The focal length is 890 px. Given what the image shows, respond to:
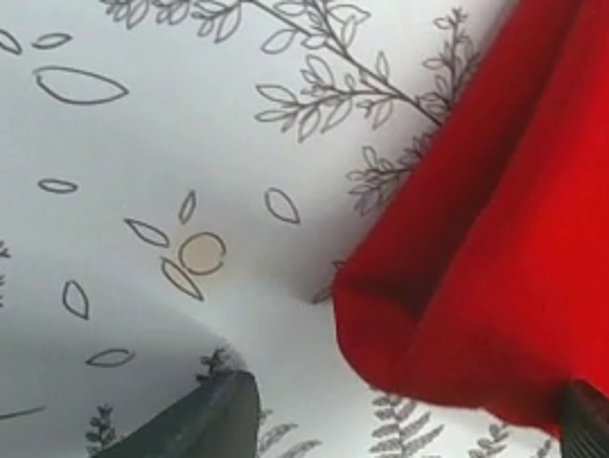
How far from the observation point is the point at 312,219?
143 millimetres

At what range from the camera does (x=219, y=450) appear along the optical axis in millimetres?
124

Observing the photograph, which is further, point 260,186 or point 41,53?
point 260,186

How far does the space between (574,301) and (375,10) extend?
0.189ft

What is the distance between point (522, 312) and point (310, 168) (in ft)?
0.133

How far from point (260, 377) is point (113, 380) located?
0.025 metres

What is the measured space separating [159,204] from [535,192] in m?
0.055

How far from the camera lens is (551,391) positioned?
0.492 feet

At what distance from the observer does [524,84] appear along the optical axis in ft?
0.451

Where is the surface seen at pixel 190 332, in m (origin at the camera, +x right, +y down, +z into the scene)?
(-0.018, 0.017, 0.143)

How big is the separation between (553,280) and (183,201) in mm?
59

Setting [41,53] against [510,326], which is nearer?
[41,53]

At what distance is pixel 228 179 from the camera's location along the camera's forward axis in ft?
0.435

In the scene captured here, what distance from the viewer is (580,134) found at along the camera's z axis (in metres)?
0.131

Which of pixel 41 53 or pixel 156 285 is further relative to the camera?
pixel 156 285

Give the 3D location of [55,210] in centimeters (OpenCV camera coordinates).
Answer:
(-3.3, -0.2, 12.4)

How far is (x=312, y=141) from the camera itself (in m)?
0.136

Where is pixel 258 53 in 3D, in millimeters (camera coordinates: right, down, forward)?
(-6, -24, 125)

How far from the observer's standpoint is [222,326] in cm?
14.5

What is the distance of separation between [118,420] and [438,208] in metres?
0.062

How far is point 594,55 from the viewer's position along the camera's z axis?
0.129 metres
